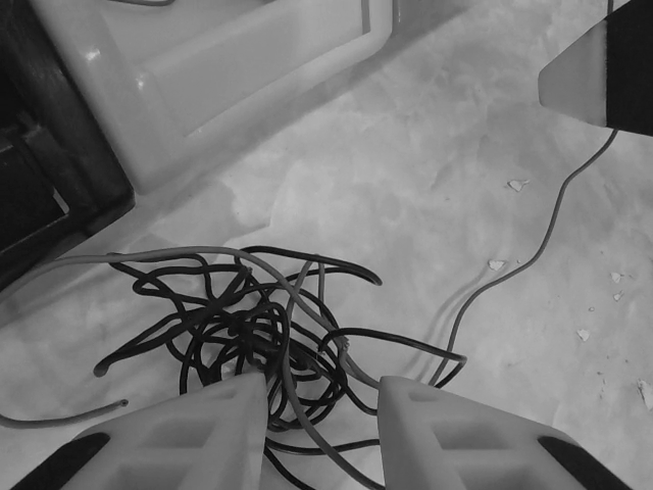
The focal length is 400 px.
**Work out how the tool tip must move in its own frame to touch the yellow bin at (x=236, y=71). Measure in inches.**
left 1.0; up 2.6; forward 2.1

